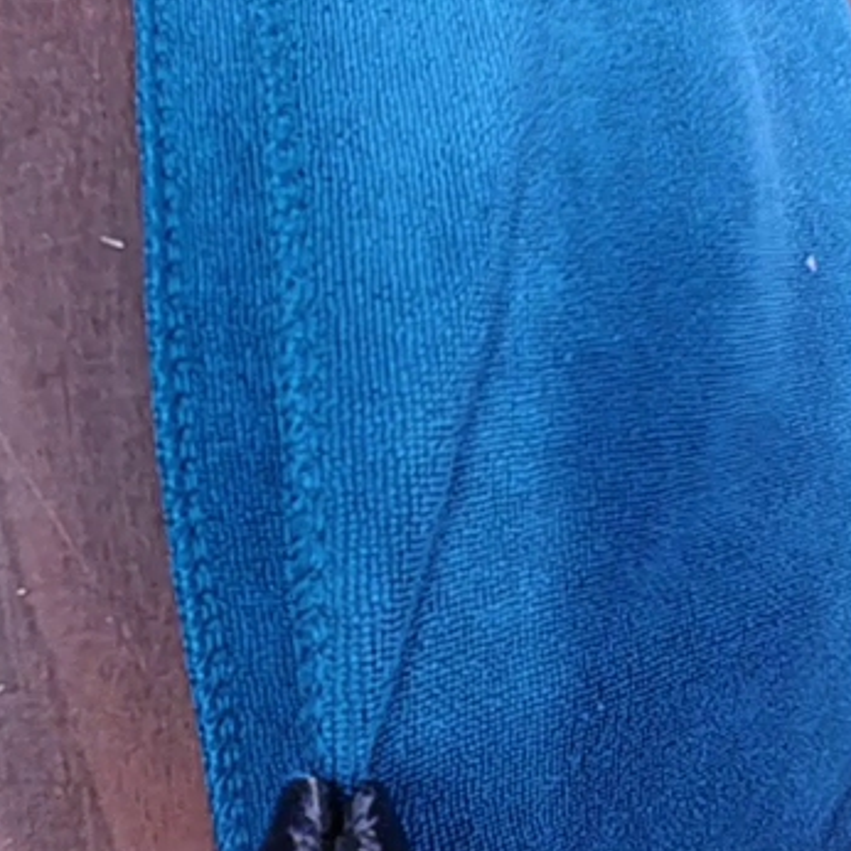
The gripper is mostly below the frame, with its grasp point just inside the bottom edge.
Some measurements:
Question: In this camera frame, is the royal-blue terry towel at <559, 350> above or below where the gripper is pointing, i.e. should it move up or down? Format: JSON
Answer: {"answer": "up"}

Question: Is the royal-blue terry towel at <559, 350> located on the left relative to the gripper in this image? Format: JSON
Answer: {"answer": false}

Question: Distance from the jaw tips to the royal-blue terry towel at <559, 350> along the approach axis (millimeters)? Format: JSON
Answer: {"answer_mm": 53}

